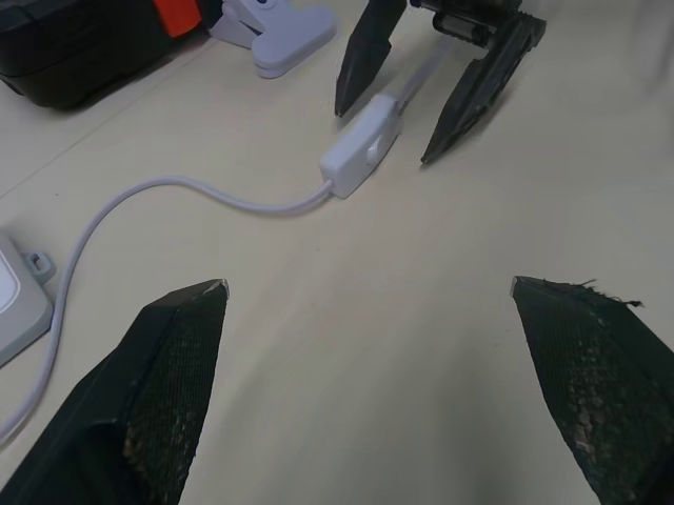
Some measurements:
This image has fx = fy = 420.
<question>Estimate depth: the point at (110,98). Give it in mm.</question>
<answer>323 millimetres.</answer>
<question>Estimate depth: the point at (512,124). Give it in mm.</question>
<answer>226 millimetres.</answer>
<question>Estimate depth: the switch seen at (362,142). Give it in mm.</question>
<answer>207 millimetres.</answer>
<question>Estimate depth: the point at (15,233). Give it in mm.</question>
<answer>246 millimetres.</answer>
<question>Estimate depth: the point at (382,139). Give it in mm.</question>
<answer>217 millimetres.</answer>
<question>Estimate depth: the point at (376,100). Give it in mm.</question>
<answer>217 millimetres.</answer>
